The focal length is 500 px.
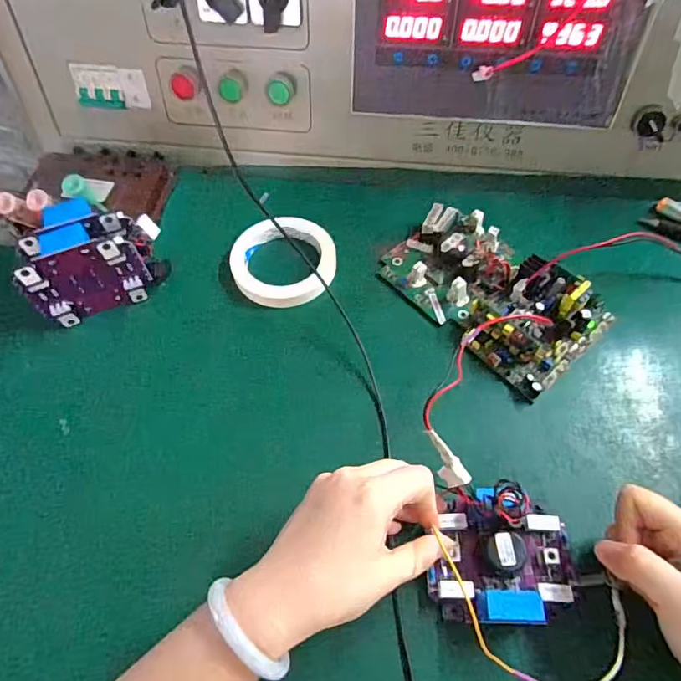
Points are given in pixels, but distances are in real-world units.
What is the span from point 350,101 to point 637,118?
0.914 feet

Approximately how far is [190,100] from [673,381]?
54.1cm

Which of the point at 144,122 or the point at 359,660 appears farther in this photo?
the point at 144,122

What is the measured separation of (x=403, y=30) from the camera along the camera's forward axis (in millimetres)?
461

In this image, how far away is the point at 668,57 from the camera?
443mm

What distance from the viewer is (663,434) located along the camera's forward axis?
1.327 ft

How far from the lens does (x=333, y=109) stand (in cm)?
51.5

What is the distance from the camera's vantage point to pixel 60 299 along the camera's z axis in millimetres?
450

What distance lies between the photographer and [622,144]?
496 mm

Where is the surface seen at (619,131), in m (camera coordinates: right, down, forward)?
(0.274, -0.205, 0.489)

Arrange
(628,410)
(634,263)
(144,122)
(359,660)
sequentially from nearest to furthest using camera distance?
(359,660) → (628,410) → (634,263) → (144,122)

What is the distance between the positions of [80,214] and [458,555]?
425 millimetres

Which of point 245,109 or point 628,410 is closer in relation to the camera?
point 628,410

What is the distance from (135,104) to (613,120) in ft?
1.627

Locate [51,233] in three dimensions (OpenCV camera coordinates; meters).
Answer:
(-0.251, -0.093, 0.432)

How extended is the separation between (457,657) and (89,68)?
2.083 feet

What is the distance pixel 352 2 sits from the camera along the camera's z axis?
17.68 inches

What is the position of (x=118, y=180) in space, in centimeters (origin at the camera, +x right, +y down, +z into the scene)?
(-24.4, -17.6, 54.7)

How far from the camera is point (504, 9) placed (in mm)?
440

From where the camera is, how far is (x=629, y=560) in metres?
0.296

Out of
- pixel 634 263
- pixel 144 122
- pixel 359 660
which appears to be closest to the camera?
pixel 359 660

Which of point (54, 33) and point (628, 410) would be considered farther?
point (54, 33)

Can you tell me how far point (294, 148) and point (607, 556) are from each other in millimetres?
474
